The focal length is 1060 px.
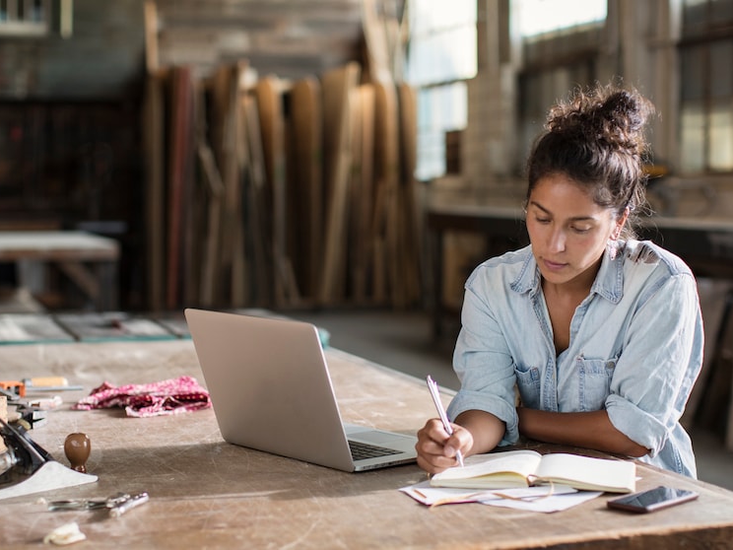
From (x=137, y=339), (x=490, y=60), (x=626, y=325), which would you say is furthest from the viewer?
(x=490, y=60)

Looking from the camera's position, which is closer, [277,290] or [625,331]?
[625,331]

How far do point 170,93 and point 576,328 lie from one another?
835 centimetres

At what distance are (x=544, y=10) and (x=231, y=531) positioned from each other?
7.49m

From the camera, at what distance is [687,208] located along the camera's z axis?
6.63 m

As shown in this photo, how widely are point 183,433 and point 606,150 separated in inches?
40.5

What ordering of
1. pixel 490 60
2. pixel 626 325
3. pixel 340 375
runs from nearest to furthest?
pixel 626 325
pixel 340 375
pixel 490 60

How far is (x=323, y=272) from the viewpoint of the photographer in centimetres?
992

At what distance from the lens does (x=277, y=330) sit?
1862 mm

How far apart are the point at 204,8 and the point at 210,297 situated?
9.49 ft

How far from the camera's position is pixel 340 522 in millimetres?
1591

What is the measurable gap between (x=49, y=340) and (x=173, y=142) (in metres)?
6.58

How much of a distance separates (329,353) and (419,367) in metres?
3.76

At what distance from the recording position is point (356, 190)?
1000 cm

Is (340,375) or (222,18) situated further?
(222,18)

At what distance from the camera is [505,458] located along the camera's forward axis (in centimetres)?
183

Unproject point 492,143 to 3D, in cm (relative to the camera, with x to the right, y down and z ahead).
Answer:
(105, -110, 889)

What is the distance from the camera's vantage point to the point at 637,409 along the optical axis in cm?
203

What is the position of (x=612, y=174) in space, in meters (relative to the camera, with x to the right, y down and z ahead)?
(0.48, -0.19, 2.07)

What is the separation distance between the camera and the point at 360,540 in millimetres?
1510

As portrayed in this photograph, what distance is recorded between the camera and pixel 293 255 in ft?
33.6

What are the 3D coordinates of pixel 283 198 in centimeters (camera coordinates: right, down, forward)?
(-78, -72, 996)

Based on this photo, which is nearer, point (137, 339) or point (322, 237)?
point (137, 339)
